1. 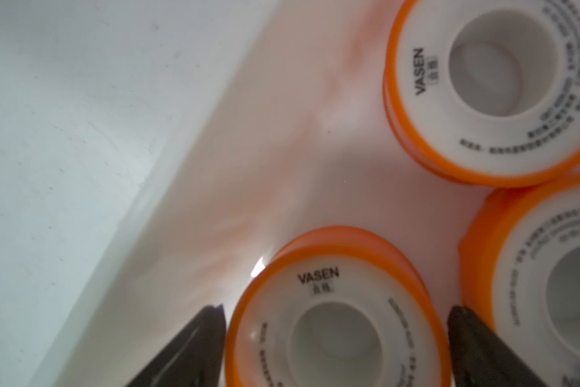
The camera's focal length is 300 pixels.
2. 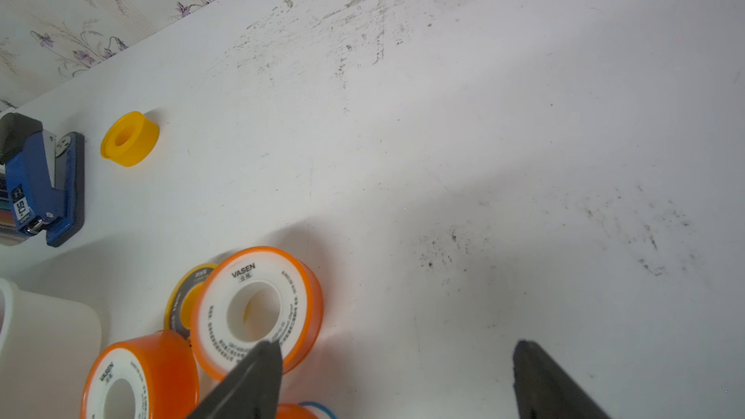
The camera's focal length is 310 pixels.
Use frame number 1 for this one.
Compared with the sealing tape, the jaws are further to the left in the image.
